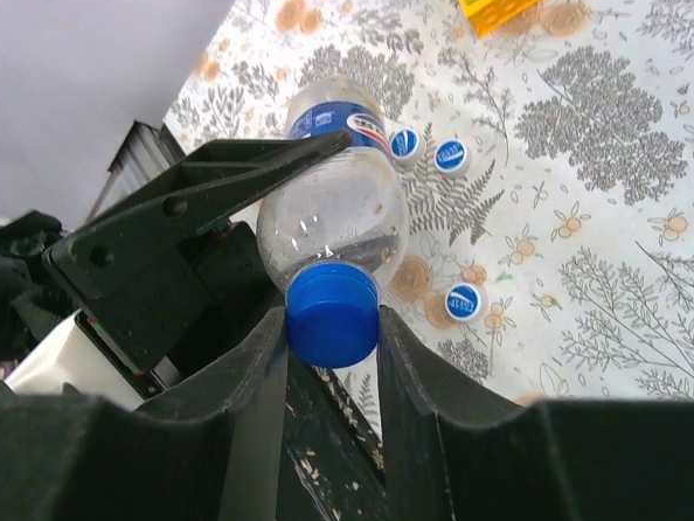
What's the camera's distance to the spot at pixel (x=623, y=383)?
About 29.9 centimeters.
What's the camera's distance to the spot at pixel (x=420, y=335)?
About 38.4 centimeters.
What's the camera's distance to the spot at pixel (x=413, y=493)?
About 7.0 centimeters.
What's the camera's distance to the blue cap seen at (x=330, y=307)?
About 13.6 centimeters.
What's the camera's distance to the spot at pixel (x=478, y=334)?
About 35.7 centimeters.
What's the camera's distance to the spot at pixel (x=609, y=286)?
About 31.2 centimeters.
